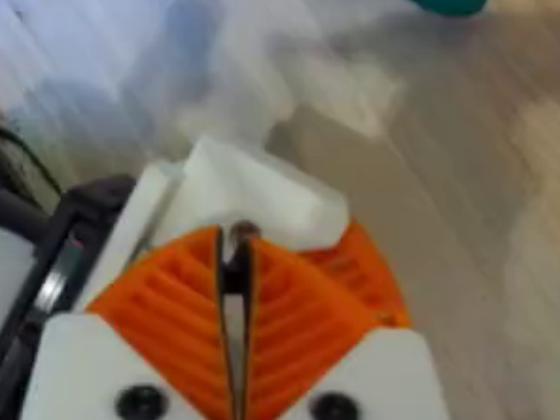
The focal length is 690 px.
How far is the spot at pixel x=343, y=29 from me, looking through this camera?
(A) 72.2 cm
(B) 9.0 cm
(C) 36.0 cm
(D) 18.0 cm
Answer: C
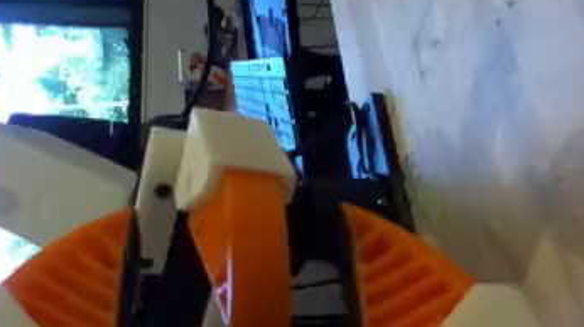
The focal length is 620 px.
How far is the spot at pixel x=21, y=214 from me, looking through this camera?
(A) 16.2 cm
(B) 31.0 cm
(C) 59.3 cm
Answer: B
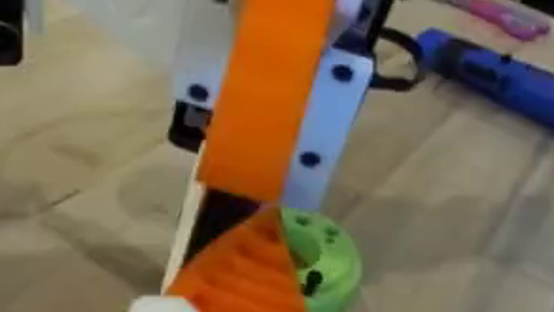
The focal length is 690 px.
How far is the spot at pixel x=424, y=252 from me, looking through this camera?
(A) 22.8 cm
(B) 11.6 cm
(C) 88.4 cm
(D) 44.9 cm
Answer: D
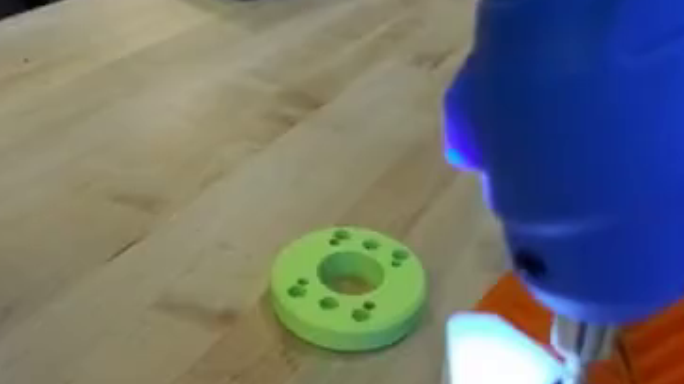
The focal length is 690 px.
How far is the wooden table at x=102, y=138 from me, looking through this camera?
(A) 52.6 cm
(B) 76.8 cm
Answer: A
